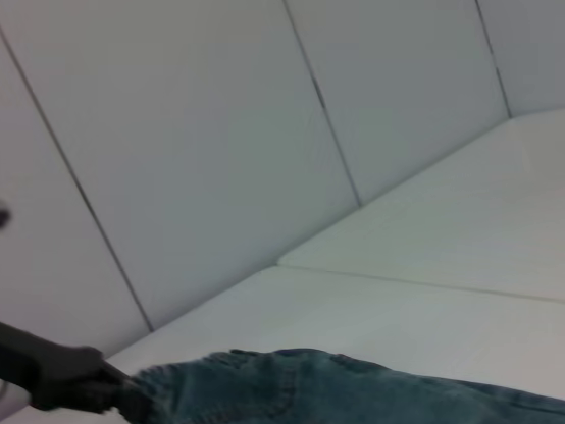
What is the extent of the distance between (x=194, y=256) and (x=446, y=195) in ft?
1.20

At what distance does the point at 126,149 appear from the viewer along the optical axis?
0.80 meters

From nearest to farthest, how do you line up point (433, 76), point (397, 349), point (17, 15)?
point (397, 349)
point (17, 15)
point (433, 76)

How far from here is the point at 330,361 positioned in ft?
1.63

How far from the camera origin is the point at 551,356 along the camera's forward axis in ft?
1.39

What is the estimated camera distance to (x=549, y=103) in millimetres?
1038

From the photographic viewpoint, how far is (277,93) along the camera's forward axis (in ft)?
2.93

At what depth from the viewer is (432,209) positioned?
33.14 inches

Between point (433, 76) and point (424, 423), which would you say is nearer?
point (424, 423)

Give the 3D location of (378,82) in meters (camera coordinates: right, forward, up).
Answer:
(0.152, 0.975, 0.205)

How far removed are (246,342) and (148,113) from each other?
0.33 meters

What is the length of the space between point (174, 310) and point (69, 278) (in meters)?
0.15

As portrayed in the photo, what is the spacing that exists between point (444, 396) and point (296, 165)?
0.55 meters

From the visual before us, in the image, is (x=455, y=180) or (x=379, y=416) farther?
(x=455, y=180)

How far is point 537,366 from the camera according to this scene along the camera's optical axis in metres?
0.42

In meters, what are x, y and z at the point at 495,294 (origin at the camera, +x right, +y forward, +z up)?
(0.188, 0.542, -0.073)

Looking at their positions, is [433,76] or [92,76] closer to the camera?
[92,76]

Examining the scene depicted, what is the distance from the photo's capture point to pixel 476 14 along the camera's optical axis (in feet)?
3.48

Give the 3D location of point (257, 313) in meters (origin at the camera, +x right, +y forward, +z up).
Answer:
(-0.030, 0.736, -0.121)

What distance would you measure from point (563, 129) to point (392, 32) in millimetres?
304

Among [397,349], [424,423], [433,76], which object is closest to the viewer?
[424,423]

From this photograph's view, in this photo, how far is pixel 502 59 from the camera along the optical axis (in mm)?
1053

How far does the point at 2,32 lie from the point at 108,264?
0.977 feet
